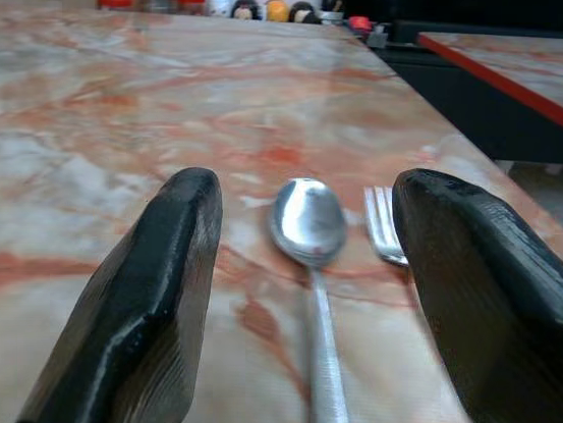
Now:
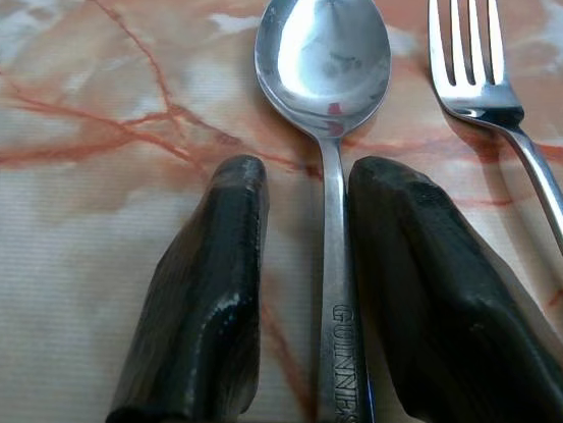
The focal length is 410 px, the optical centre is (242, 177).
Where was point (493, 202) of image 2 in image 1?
[407, 305]
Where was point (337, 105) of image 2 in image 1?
[318, 248]
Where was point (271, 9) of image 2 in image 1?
[279, 195]
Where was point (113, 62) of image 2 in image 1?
hidden
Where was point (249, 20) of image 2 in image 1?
[263, 201]
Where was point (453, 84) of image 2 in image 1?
[383, 242]
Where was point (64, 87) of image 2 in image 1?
hidden
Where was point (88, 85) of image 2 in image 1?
hidden
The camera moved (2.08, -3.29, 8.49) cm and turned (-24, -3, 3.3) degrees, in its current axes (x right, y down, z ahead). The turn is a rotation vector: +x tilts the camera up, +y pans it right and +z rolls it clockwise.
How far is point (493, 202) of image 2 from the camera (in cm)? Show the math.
In image 1: (407, 305)
Lens distortion: small
Corrected for the turn = (407, 305) rotated by (24, 3, -3.3) degrees = (428, 120)
Parallax in y = 120 - 202 = -82 px
Pixels from centre = 120 - 177 = -57 px
Depth = (focal length * move down - pixels from centre * move ahead) / parallax = (410 * (-3.29) - (-57) * 8.49) / (-82) = (-1348.9 - (-483.93)) / (-82) = -864.97 / (-82) = 10.5 cm
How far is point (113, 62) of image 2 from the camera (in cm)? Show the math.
In image 1: hidden, so can't triangulate
Depth by eye ≈ 13.8 cm
